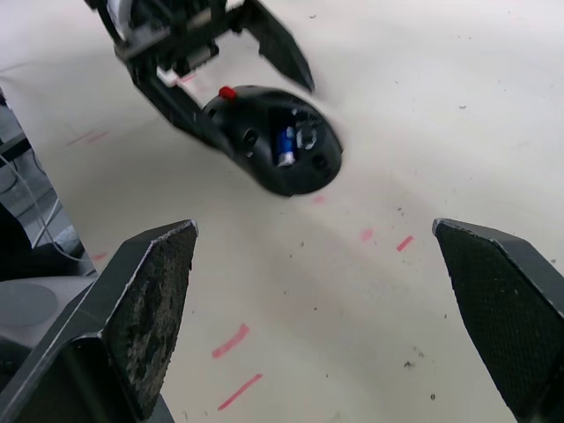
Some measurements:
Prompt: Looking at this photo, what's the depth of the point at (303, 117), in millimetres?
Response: It's roughly 209mm from the lens.

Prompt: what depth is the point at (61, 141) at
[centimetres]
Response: About 27.0cm.

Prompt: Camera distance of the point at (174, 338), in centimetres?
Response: I'd estimate 8.2cm.

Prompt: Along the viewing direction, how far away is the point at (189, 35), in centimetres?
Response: About 21.0cm.

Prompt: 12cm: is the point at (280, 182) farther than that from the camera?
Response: Yes.

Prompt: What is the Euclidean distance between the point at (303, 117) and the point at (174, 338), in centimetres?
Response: Estimated: 15.9cm.

